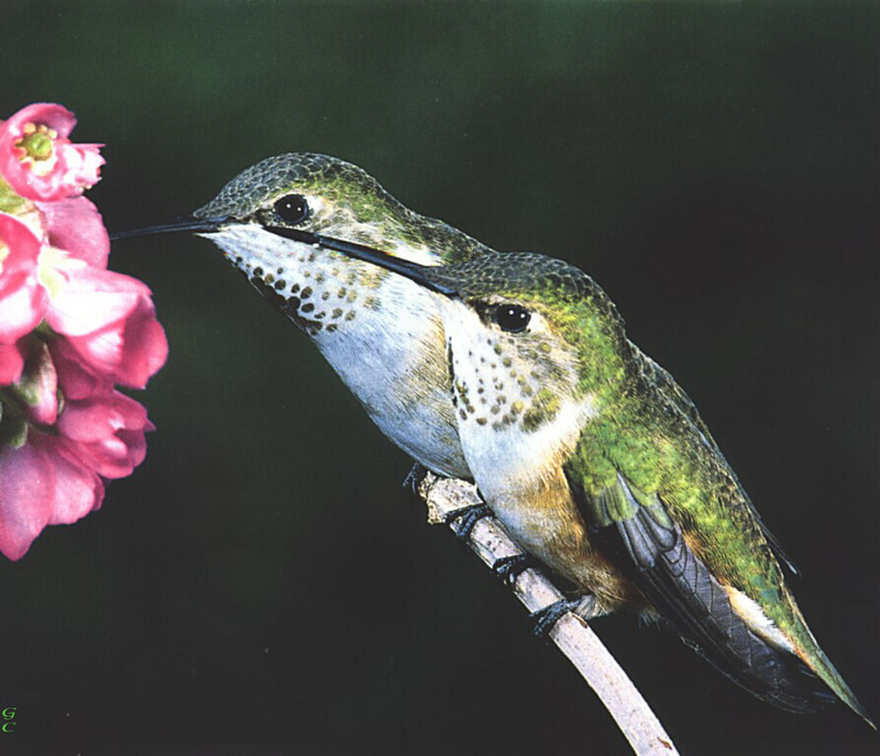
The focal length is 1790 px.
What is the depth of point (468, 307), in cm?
22.5
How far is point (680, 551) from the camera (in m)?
0.236
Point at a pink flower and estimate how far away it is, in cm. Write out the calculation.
Location: (109, 326)
Opposite edges: (66, 280), (152, 374)
Apparent size = sqrt((152 - 66)^2 + (374 - 280)^2) = 127 px
Real size ≈ 1.2 cm
Depth = focal length * real size / apparent size = 1790 * 1.2 / 127 = 16.9 cm
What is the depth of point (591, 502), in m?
0.232
